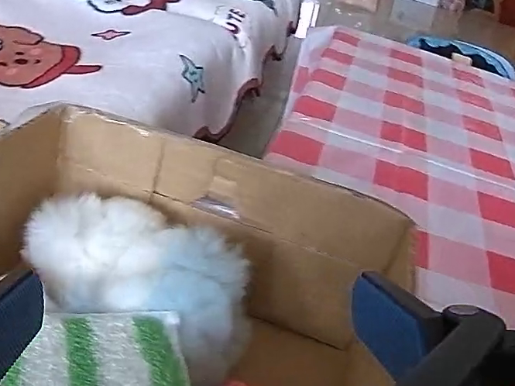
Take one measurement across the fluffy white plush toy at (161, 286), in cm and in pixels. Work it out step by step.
Real size: about 11.9 cm
Endpoints: (40, 205), (246, 344)
Apparent size = sqrt((246 - 40)^2 + (344 - 205)^2) = 249 px
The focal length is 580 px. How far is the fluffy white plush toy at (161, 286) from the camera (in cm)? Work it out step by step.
Depth = focal length * real size / apparent size = 580 * 11.9 / 249 = 27.7 cm
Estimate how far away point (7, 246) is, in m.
0.285
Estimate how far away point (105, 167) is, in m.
0.320
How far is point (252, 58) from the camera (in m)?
1.143
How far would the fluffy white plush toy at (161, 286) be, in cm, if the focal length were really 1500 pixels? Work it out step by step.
Depth = focal length * real size / apparent size = 1500 * 11.9 / 249 = 71.7 cm
